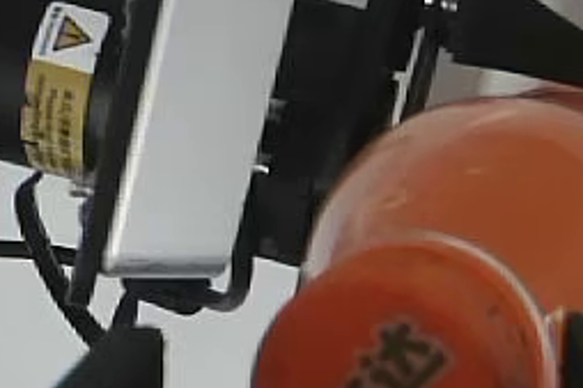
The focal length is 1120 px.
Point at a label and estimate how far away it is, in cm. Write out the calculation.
Pixel: (72, 30)
Edge pixels: (47, 173), (75, 5)
Span in pixels = √((75 - 47)² + (173 - 5)²) = 170 px
Physical span ≈ 5.1 cm
Distance = focal length · physical span / span in pixels = 1120 · 5.1 / 170 = 33.6 cm
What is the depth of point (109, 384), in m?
0.101
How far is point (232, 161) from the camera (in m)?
0.240
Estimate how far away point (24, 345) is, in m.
0.466
